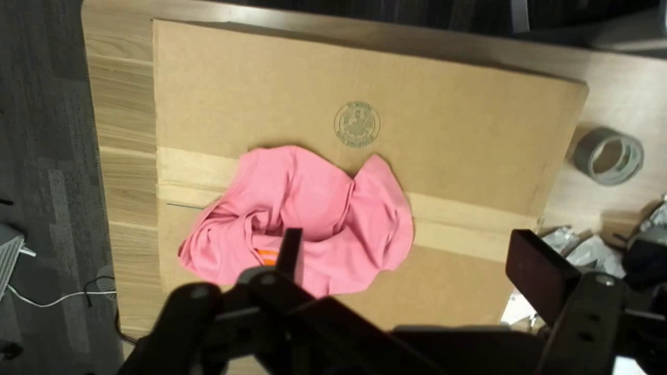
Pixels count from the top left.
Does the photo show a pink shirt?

Yes.

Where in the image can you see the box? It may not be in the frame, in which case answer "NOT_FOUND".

(469, 130)

